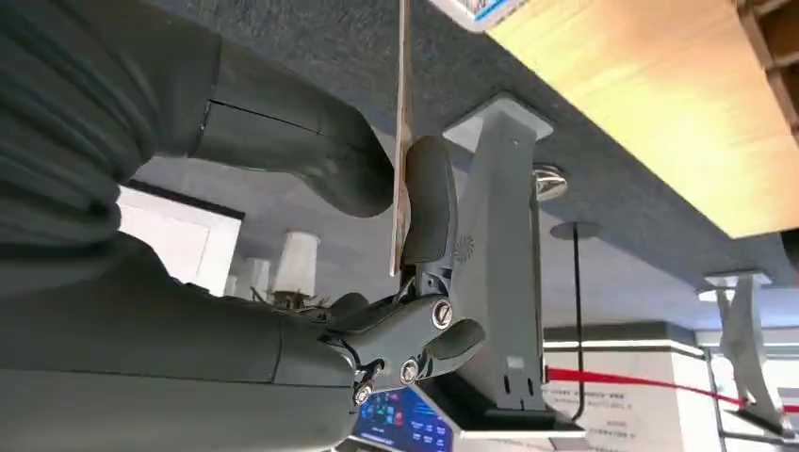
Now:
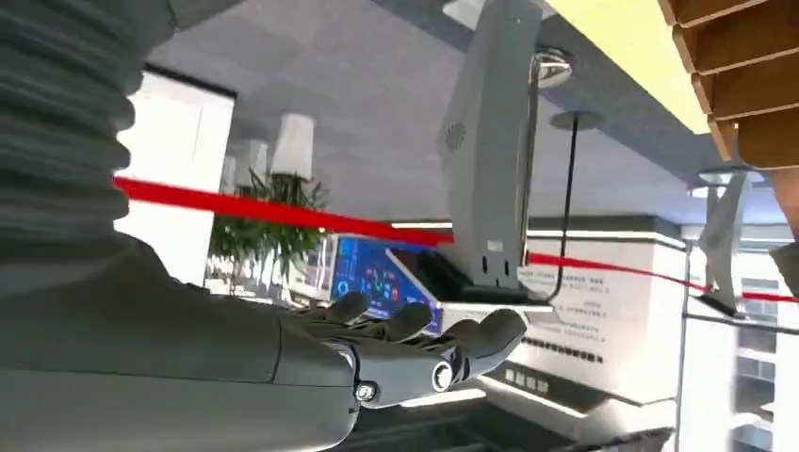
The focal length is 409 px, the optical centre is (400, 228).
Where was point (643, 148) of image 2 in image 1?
[644, 254]
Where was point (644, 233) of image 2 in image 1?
[658, 340]
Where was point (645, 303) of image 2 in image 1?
[675, 421]
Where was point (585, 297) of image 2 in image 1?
[607, 415]
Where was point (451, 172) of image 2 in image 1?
[463, 285]
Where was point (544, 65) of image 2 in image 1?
[540, 180]
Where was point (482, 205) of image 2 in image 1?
[498, 319]
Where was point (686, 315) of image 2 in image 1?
[724, 434]
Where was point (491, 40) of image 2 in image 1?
[491, 159]
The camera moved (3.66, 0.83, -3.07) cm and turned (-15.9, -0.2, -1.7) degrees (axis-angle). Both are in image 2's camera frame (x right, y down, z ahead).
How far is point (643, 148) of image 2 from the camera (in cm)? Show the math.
Match in image 1: (644, 254)
Lens distortion: small
Corrected for the turn = (644, 254) rotated by (15.9, 0.2, 1.7) degrees = (651, 147)
Shift in x = 651 − 643 = 8 px, too small to triangulate
Depth by eye ≈ 274.0 cm
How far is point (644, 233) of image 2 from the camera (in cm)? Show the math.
Match in image 1: (658, 340)
Lens distortion: small
Corrected for the turn = (658, 340) rotated by (15.9, 0.2, 1.7) degrees = (649, 231)
Shift in x = 649 − 644 = 5 px, too small to triangulate
Depth by eye ≈ 490.0 cm
